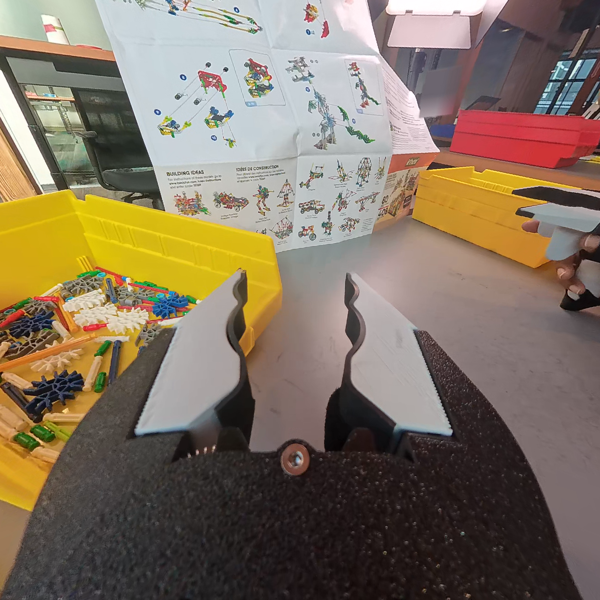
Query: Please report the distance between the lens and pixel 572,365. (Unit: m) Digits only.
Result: 0.265
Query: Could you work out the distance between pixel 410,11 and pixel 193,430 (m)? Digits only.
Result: 0.876
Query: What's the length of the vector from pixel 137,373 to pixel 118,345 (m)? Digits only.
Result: 0.205
